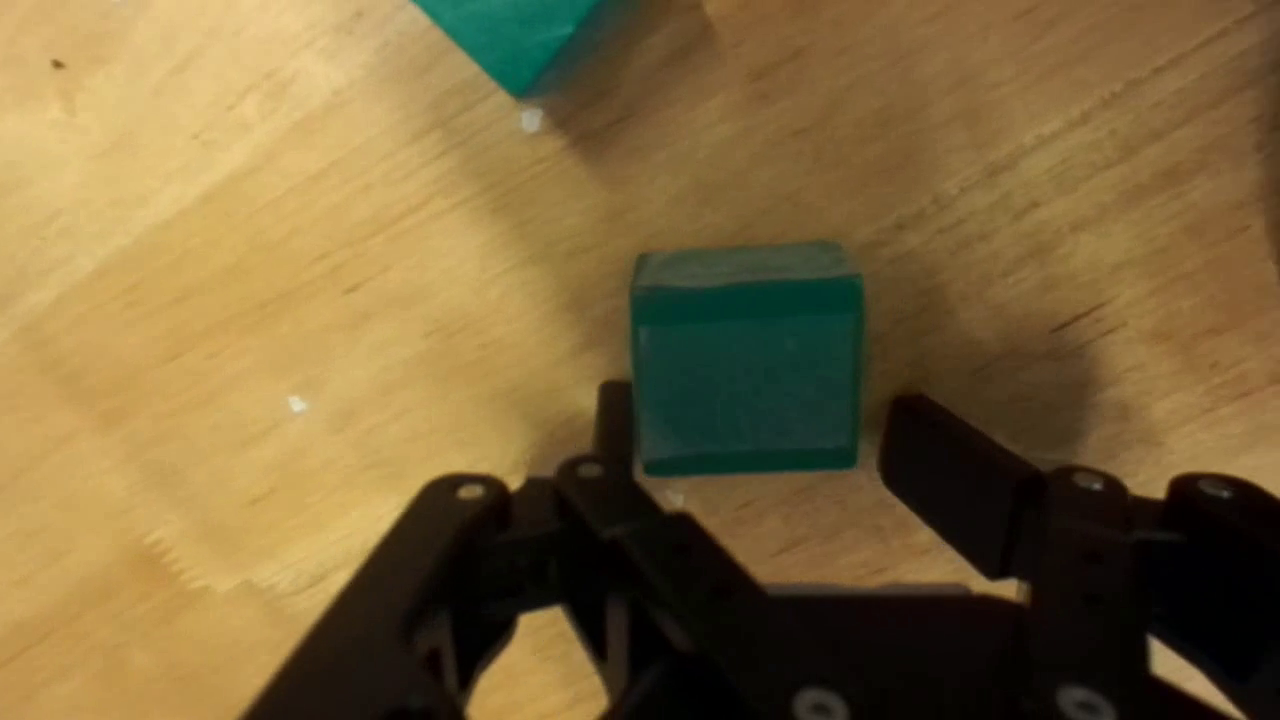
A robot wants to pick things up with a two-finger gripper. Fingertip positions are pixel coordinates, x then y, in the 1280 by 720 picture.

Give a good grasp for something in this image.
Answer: [[584, 345], [898, 336]]

